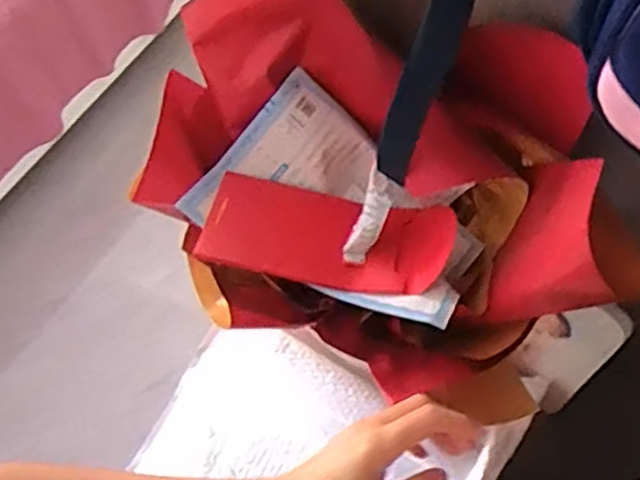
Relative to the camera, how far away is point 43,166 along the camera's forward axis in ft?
6.086

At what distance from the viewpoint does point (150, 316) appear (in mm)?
1697

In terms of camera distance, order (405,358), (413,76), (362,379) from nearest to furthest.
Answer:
(413,76)
(405,358)
(362,379)

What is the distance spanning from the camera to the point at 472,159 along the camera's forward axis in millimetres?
500

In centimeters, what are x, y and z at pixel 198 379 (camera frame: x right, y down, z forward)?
(-14.2, 16.3, 80.1)

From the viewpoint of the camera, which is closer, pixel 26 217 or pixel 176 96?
pixel 176 96

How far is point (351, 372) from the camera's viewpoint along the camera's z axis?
0.776 m

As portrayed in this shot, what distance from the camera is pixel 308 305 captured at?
1.909 ft

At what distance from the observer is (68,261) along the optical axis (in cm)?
173.0

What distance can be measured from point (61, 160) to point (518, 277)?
1652 millimetres

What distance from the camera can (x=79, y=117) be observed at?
1.857 metres

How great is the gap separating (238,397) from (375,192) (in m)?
0.340

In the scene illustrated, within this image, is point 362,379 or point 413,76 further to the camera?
point 362,379

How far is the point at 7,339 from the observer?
1663mm

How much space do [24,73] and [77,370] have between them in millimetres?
722

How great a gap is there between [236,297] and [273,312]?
1.45 inches

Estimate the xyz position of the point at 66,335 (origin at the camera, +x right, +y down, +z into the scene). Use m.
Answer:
(-0.619, 0.233, 1.679)

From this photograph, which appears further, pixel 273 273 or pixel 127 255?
pixel 127 255

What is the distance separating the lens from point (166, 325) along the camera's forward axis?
1686 millimetres

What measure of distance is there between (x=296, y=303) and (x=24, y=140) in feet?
4.411

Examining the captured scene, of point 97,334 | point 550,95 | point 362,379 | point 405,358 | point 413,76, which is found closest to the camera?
point 413,76

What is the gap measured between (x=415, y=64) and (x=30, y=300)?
152.8 centimetres

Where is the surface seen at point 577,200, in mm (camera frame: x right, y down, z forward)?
(170, -26, 445)
